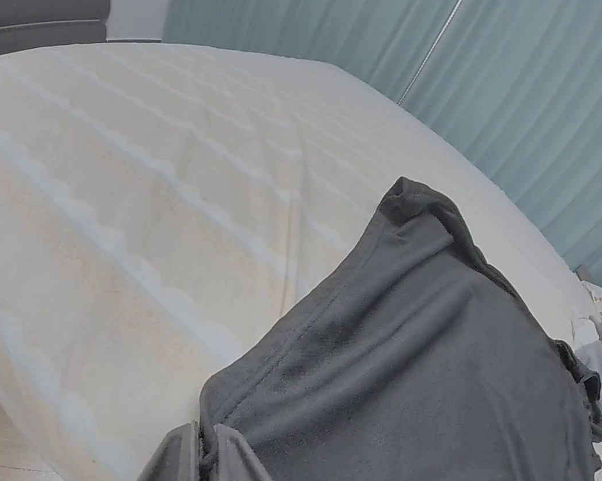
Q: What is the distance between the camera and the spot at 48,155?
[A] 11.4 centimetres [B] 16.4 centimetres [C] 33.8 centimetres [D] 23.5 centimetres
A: B
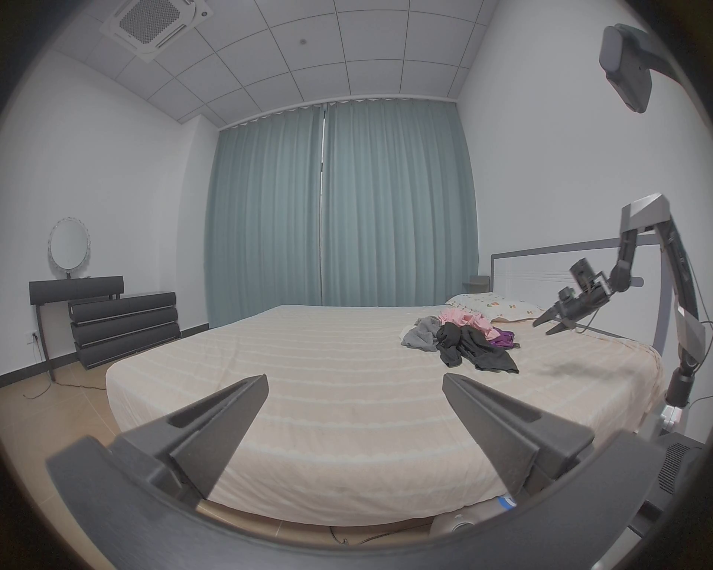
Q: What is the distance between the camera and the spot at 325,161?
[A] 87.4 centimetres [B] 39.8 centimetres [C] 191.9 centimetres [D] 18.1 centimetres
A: C
